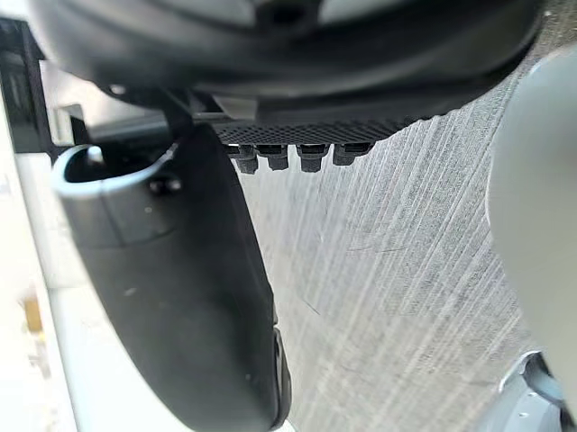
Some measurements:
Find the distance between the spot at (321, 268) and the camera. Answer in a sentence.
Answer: From where the picture was taken, the spot at (321, 268) is about 97.4 centimetres away.
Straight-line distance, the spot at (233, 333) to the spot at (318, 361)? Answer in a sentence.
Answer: In the real scene, the spot at (233, 333) and the spot at (318, 361) are separated by 114.7 centimetres, point to point.
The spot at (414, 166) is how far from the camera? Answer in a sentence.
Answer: By my estimate, the spot at (414, 166) is 67.2 centimetres from the camera.
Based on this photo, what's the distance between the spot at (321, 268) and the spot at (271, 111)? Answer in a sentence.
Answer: A string stretched from the spot at (321, 268) to the spot at (271, 111) would measure 93.7 centimetres.
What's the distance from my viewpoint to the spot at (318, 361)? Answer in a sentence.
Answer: From the lens, the spot at (318, 361) is about 107.5 centimetres away.
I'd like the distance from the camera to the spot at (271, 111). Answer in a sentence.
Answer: By my estimate, the spot at (271, 111) is 6.4 centimetres from the camera.
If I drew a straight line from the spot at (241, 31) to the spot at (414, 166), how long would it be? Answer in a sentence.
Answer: The real-world distance between the spot at (241, 31) and the spot at (414, 166) is approximately 70.6 centimetres.
